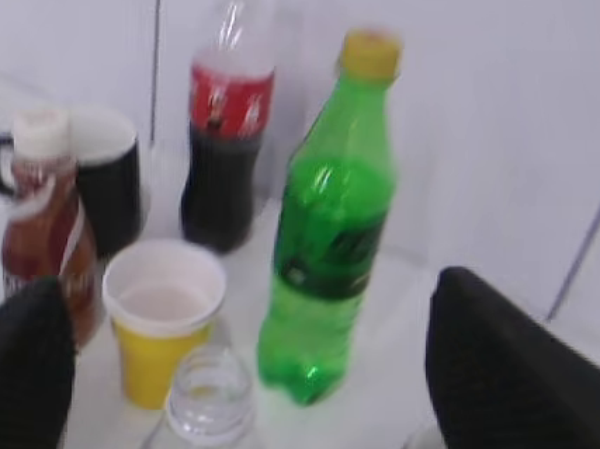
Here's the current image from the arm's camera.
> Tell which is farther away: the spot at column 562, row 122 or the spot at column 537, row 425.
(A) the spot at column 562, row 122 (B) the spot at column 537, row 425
(A)
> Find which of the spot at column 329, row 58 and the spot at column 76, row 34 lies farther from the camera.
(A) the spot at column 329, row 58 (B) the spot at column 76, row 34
(B)
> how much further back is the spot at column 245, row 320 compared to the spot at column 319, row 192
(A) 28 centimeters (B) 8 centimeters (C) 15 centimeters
(C)
